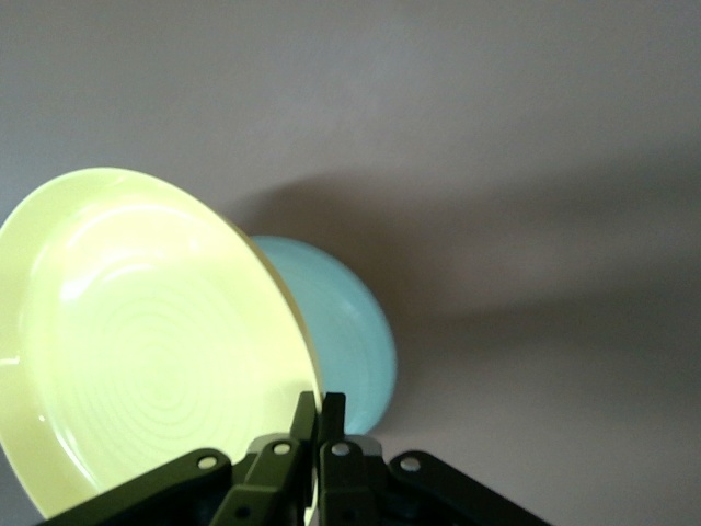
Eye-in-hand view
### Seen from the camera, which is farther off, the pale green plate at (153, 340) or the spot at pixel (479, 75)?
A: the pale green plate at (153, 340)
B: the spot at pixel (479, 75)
B

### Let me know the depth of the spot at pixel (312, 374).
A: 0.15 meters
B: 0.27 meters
A

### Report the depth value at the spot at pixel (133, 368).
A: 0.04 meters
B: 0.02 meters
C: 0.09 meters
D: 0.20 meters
D

